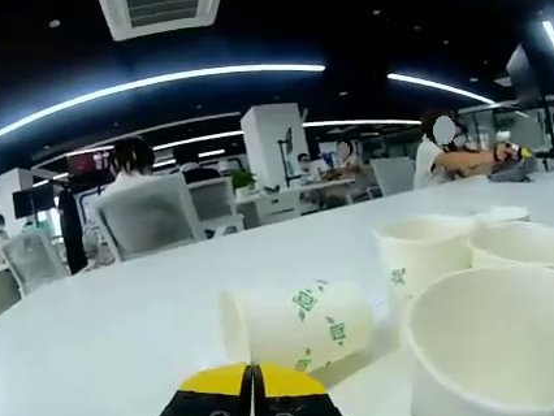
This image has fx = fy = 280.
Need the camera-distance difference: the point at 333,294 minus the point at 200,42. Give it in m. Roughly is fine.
Around -2.4 m, I think.
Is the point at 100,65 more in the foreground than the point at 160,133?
Yes
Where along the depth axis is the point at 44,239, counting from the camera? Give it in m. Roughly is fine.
That's 1.2 m.
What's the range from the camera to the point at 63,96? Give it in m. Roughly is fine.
2.6 m or so.
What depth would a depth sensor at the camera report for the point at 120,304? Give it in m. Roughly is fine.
The depth is 0.4 m.
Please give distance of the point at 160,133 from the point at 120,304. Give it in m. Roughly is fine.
Straight line: 5.1 m.
